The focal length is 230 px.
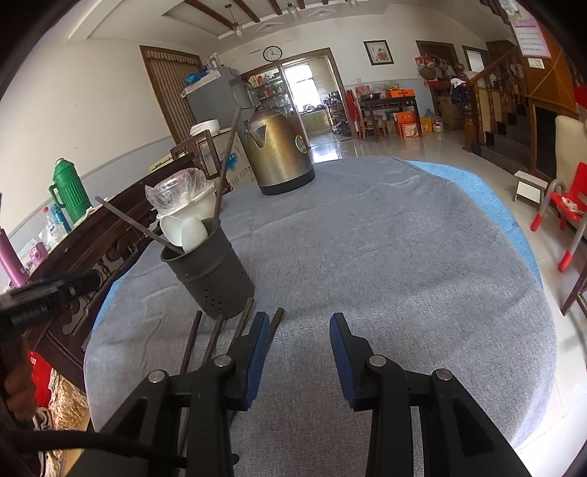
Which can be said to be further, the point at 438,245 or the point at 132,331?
the point at 132,331

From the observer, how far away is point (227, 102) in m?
2.279

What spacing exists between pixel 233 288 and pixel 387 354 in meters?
0.162

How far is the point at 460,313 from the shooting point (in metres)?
0.146

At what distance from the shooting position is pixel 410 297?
178mm

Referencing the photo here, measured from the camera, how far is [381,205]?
31.7cm

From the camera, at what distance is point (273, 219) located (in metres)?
0.399

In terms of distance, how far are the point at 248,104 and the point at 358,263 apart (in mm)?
3609

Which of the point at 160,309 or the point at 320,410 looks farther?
the point at 160,309

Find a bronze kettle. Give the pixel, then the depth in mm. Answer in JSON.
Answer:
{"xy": [279, 150], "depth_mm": 497}

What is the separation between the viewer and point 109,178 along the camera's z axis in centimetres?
128.4

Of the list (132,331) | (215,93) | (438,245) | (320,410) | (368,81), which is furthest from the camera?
(368,81)

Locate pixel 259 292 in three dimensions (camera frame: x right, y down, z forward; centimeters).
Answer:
(-4.1, 3.8, 24.9)

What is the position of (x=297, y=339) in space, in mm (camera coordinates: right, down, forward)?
(1, 70, 185)

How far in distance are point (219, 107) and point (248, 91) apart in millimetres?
1010

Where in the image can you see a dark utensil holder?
(211,273)

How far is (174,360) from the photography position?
19.8 centimetres

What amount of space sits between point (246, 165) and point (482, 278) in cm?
273.3

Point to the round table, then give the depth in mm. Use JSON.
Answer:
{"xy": [440, 239], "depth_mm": 218}

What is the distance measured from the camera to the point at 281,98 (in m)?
3.611
